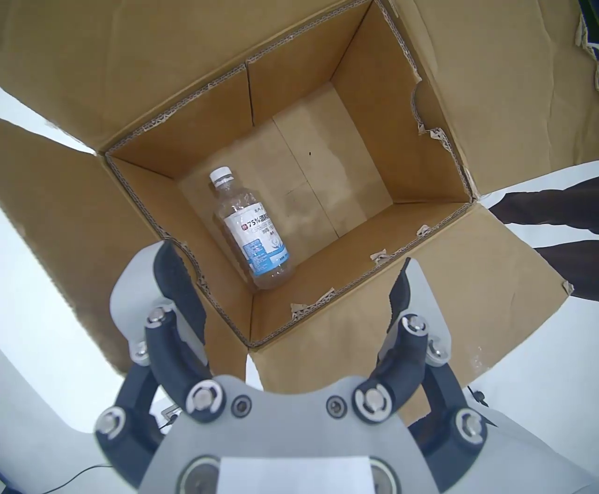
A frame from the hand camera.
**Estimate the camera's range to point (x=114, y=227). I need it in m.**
0.153 m

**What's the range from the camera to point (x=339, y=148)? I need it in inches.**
14.2 in

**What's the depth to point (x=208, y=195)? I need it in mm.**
343 mm

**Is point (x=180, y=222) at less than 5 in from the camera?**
Nope

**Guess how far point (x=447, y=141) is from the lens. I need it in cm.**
22.7 cm

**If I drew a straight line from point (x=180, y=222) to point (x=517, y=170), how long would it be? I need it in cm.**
36.2 cm

